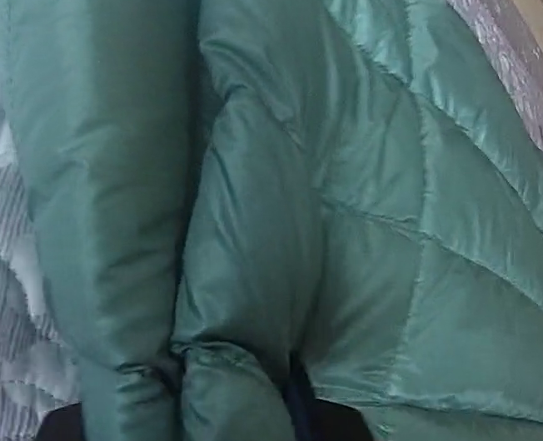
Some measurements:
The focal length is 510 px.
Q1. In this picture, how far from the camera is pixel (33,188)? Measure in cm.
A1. 9.1 centimetres.

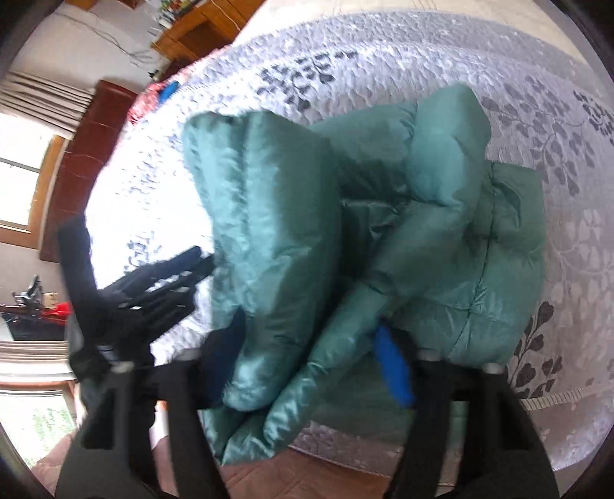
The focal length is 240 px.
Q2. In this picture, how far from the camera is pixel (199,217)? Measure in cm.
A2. 34.7 centimetres.

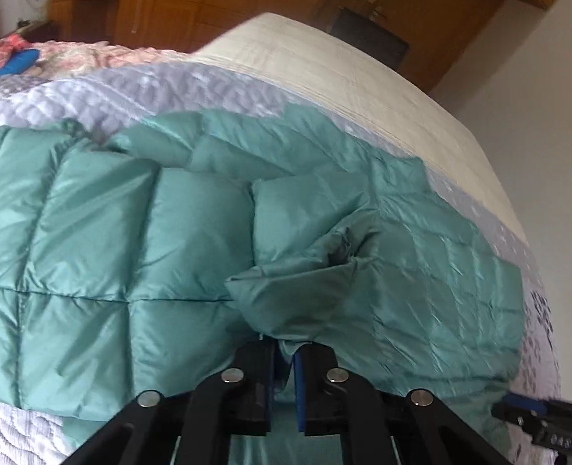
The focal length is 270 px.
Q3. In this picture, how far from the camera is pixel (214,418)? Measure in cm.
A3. 5.8 centimetres.

